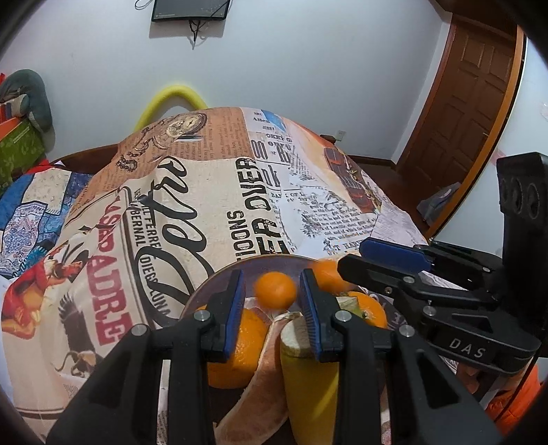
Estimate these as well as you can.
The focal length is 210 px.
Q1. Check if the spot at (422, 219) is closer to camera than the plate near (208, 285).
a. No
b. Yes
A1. a. No

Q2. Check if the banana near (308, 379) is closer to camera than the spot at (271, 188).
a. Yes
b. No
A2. a. Yes

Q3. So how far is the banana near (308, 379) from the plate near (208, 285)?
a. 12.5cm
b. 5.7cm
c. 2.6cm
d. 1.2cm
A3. a. 12.5cm

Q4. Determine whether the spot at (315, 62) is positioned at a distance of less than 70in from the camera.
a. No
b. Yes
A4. b. Yes

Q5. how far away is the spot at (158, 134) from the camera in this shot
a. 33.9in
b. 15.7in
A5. b. 15.7in

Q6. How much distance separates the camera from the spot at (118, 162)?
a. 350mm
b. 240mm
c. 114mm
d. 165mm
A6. a. 350mm

